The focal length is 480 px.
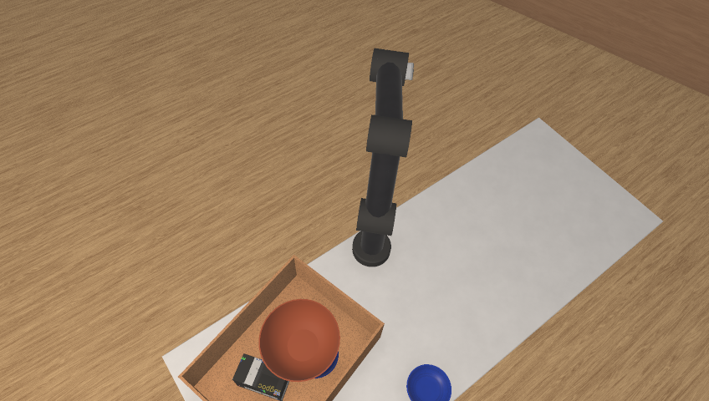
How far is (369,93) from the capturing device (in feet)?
9.50

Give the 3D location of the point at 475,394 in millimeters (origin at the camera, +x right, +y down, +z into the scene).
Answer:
(503, 810, 2008)

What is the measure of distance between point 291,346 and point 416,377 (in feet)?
1.09

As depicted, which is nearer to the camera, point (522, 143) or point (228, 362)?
point (228, 362)

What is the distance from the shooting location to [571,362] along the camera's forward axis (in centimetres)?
209.6

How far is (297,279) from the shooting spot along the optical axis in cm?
137.3

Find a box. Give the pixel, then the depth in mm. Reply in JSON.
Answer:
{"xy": [259, 378], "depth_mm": 1154}

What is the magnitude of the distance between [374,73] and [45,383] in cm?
183.9

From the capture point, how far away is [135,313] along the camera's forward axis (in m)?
2.13

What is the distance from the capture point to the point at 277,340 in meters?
1.20

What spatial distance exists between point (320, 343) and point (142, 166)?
1.78m

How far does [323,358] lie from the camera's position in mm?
1179

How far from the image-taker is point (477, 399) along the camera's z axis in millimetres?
1998

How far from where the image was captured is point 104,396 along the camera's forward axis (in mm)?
1947

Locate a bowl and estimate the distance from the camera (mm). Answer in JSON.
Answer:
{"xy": [299, 340], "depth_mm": 1213}

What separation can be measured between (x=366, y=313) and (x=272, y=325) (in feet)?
0.77

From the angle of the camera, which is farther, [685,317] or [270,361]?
[685,317]

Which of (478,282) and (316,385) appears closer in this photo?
(316,385)

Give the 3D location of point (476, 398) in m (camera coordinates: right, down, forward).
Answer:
(0.505, 0.821, 2.001)
